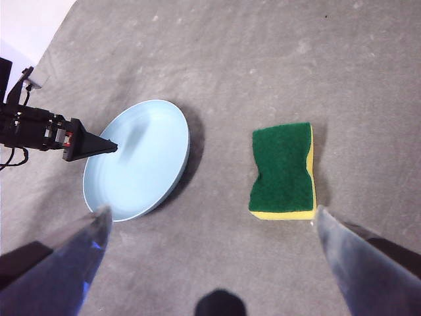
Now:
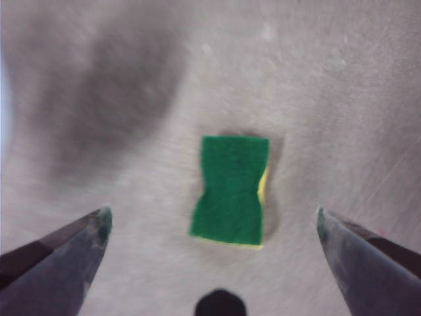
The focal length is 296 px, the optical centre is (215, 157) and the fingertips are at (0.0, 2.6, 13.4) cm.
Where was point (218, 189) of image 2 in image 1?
[269, 169]
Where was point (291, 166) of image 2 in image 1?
[337, 146]
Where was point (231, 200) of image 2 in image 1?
[282, 176]
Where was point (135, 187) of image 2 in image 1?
[203, 186]
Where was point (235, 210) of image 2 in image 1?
[286, 183]
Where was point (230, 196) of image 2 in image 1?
[281, 173]
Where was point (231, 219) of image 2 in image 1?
[283, 190]
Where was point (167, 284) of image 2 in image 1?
[236, 261]
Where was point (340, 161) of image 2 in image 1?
[382, 135]
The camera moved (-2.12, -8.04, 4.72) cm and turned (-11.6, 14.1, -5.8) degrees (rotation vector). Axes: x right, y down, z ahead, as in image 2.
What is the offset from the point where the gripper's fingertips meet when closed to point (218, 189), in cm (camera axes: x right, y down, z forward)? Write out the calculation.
Same point in image 1: (269, 169)
Lens distortion: small
With the camera's turn undone = (269, 169) rotated by (11.6, -14.1, 5.8) degrees = (197, 110)
Parallax in y = 110 − 189 = -79 px
Pixels from centre = 110 − 157 = -47 px
Depth = (focal length × move down − pixels from centre × move ahead) / parallax = (296 × (-8.04) − (-47) × 4.72) / (-79) = (-2379.84 − (-221.84)) / (-79) = -2158 / (-79) = 27.3 cm
Right of the camera = (x − centre x) × depth / focal length = (218 − 215) × 27.3 / 296 = 0.3 cm
Down from the camera = (y − centre y) × depth / focal length = (189 − 157) × 27.3 / 296 = 3.0 cm
From the fingertips = (right, down, depth) − fingertips = (0.3, 3.0, 27.3) − (0.0, 2.6, 13.4) = (0.3, 0.4, 13.9) cm
Would the fingertips close on that exact spot? no
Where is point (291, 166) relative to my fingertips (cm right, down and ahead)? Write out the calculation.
Same point in image 1: (337, 146)
Lens distortion: small
With the camera's turn undone = (337, 146) rotated by (11.6, -14.1, 5.8) degrees = (263, 96)
Parallax in y = 96 − 166 = -70 px
Pixels from centre = 96 − 157 = -61 px
Depth = (focal length × move down − pixels from centre × move ahead) / parallax = (296 × (-8.04) − (-61) × 4.72) / (-70) = (-2379.84 − (-287.92)) / (-70) = -2091.92 / (-70) = 29.9 cm
Right of the camera = (x − centre x) × depth / focal length = (291 − 215) × 29.9 / 296 = 7.7 cm
Down from the camera = (y − centre y) × depth / focal length = (166 − 157) × 29.9 / 296 = 0.9 cm
From the fingertips = (right, down, depth) − fingertips = (7.7, 0.9, 29.9) − (0.0, 2.6, 13.4) = (7.7, -1.7, 16.5) cm
Would the fingertips close on that exact spot? no
